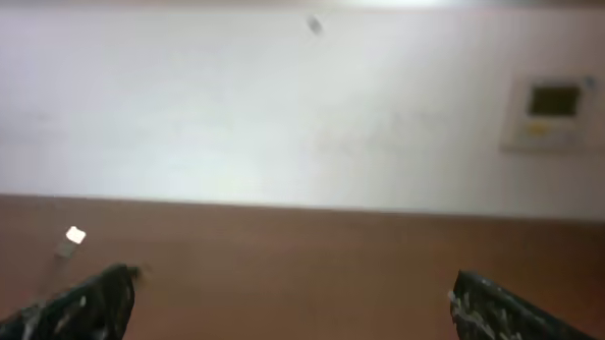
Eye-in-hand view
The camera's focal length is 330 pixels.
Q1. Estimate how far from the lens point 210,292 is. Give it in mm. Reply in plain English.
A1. Somewhere near 417 mm.

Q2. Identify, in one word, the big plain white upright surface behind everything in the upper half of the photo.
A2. Wall

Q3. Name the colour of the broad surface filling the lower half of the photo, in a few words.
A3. Reddish brown

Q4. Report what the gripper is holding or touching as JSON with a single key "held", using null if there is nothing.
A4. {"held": null}

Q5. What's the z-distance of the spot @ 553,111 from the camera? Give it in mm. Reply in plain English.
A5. Around 572 mm.

